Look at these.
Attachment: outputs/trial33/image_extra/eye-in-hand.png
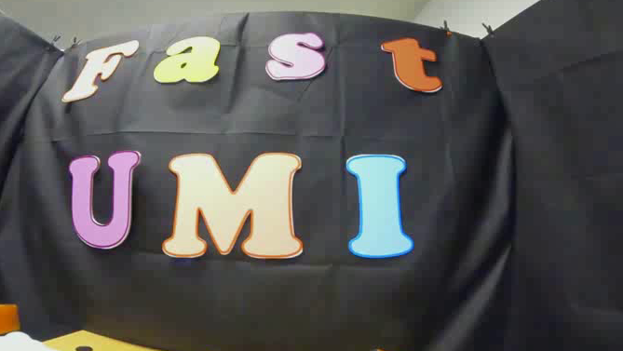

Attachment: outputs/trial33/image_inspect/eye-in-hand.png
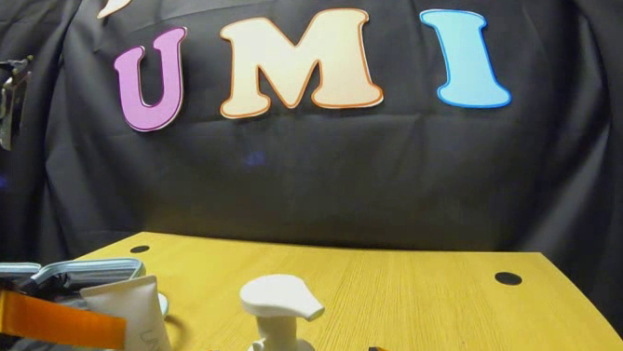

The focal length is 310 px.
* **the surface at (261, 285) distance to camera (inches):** 6
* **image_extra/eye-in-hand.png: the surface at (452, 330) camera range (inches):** 27
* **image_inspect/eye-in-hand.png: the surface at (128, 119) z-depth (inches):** 31
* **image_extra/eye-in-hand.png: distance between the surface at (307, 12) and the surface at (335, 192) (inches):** 35
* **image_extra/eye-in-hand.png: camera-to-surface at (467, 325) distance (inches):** 27
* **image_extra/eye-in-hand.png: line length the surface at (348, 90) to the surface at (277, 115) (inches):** 10
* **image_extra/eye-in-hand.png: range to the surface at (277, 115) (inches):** 35
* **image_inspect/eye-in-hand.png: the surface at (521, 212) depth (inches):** 23
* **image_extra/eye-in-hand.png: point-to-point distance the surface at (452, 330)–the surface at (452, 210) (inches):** 16
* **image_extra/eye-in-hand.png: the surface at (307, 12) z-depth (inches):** 43
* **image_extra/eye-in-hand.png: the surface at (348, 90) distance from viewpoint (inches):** 37
